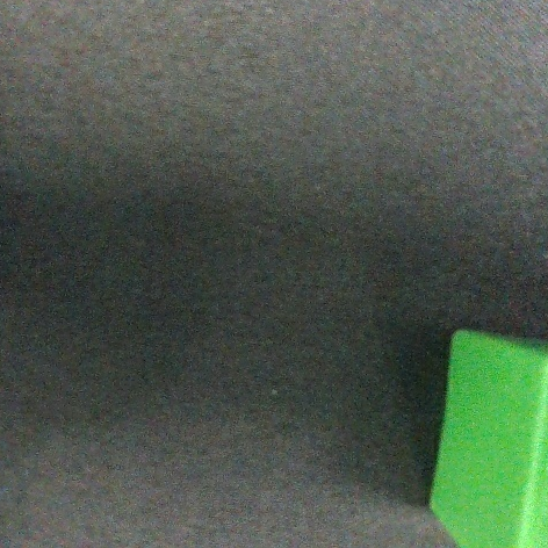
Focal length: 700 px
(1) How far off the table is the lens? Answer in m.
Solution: 0.121 m.
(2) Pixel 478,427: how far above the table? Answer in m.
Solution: 0.018 m.
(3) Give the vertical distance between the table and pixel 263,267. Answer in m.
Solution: 0.000 m.
